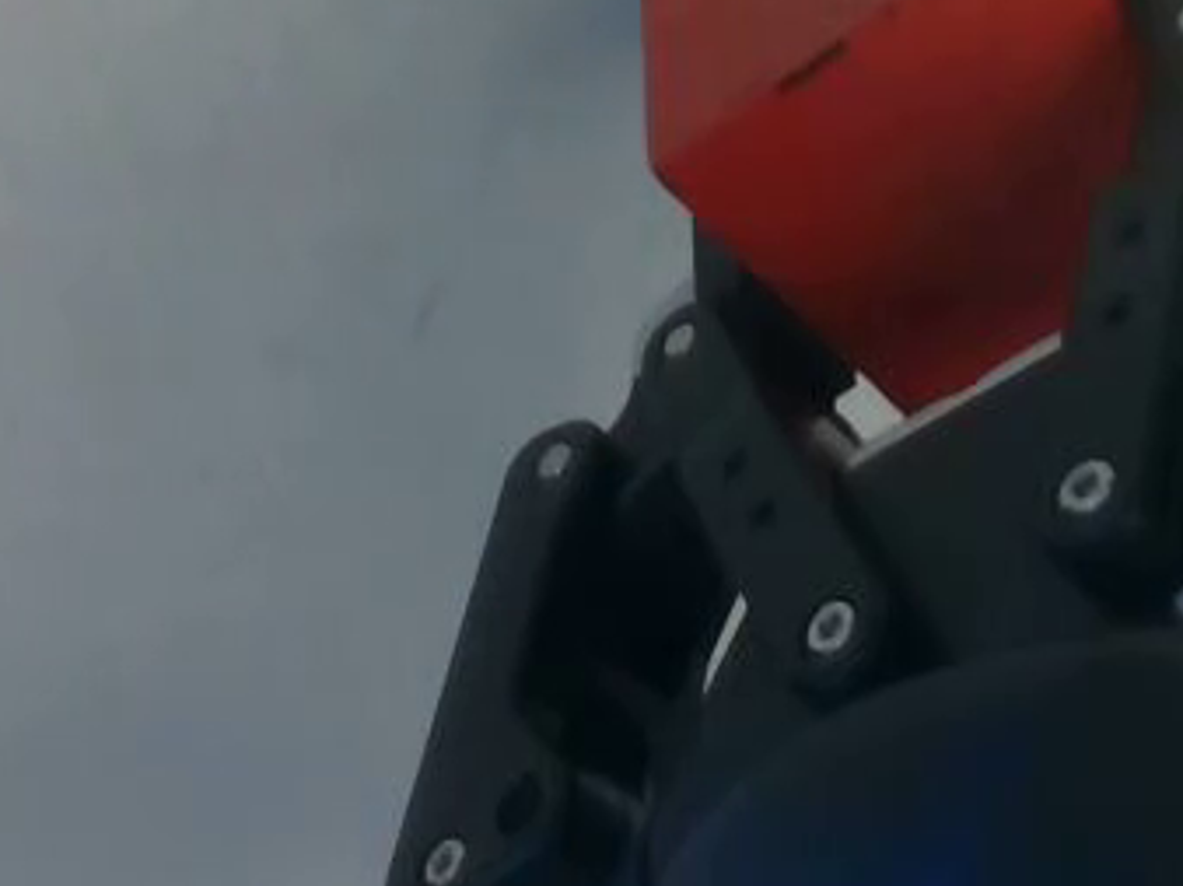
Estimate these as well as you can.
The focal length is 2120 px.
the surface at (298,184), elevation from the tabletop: 0 millimetres
